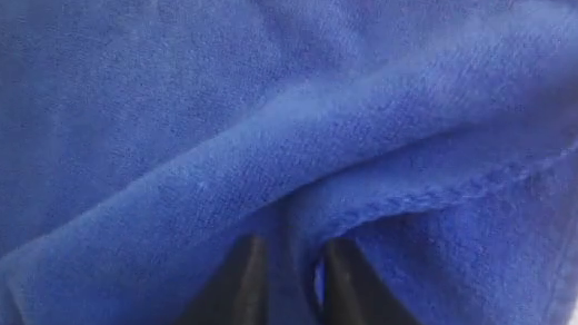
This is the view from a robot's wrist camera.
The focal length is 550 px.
Question: Compared with the jaws, is the blue towel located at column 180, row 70 on the left or the right?
Answer: The blue towel? left.

Question: How far from the camera would you say the blue towel is?
Answer: I'd say 16.9 cm.

